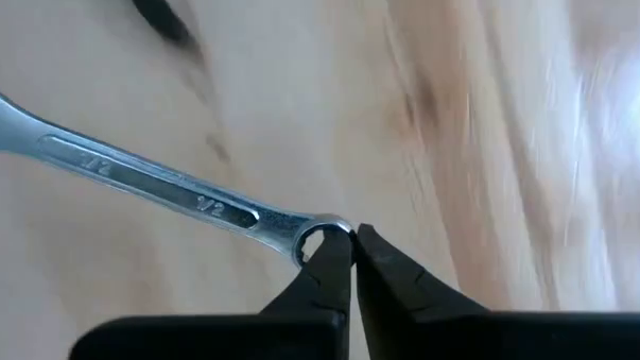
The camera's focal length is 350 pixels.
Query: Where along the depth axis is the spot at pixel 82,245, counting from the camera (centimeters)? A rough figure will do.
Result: 14 centimeters
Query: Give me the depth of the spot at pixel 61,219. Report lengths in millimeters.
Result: 140 millimeters
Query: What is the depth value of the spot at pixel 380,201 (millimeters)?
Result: 160 millimeters
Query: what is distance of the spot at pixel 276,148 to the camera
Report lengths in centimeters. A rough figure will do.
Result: 15 centimeters
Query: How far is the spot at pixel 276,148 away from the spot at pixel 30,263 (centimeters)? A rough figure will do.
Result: 11 centimeters
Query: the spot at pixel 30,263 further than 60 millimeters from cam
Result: yes
